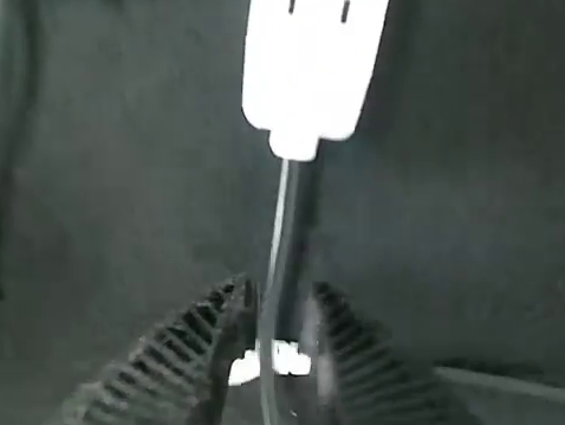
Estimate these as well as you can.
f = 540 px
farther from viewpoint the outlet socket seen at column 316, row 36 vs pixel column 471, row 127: pixel column 471, row 127
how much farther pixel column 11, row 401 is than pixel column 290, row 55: 8 cm
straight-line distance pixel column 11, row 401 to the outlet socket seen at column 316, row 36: 18 cm
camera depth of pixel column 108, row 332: 19 cm
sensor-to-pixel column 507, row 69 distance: 14 cm
